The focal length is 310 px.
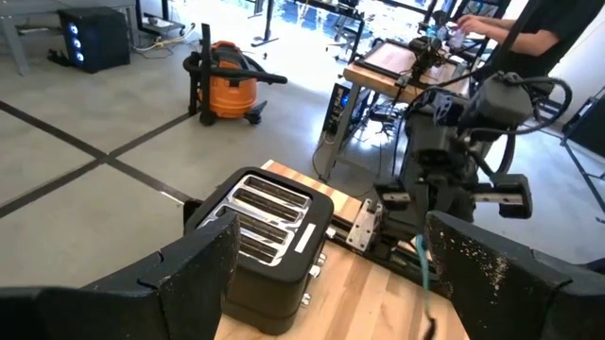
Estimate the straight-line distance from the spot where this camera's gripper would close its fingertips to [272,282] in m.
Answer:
0.393

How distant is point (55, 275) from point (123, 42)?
2820 millimetres

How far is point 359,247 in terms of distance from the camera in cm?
74.7

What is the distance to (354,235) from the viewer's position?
77.1 cm

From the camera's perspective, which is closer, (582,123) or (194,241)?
(194,241)

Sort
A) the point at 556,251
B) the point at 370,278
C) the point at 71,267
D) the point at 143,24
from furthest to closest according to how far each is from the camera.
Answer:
the point at 143,24, the point at 556,251, the point at 71,267, the point at 370,278

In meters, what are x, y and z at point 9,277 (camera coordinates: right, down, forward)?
(-1.371, 0.484, 1.407)

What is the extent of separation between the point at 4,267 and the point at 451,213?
196.2 cm

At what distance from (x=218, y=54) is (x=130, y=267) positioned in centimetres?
286.0

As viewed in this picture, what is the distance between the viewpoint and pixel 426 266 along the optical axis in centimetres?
70.0

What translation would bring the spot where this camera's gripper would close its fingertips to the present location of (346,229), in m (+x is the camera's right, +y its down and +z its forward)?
(0.097, 0.127, 0.687)

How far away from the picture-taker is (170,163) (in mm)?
2275

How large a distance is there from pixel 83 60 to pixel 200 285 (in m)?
3.932

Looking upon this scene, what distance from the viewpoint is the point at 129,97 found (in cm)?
292.6

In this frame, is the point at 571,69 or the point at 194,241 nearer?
the point at 194,241

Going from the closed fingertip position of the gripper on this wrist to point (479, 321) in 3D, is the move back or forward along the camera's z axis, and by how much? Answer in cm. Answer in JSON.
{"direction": "back", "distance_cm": 3.1}

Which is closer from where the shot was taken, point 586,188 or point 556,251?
point 556,251

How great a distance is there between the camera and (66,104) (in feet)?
8.587

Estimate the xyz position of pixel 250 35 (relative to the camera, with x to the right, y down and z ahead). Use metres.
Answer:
(-0.869, -2.198, 4.862)

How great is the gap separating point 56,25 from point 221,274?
15.022 ft

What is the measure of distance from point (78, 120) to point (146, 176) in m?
0.936

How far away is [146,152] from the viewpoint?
2.321 meters

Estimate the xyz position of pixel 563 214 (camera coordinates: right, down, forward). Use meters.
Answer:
(2.532, 0.411, 2.961)

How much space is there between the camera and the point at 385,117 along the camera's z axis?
300.4 cm

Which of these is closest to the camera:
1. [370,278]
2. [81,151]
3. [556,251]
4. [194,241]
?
[194,241]

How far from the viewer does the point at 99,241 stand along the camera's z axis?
164.2cm

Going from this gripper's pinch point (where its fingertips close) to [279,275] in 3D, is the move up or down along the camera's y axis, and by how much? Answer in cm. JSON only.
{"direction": "down", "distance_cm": 13.8}
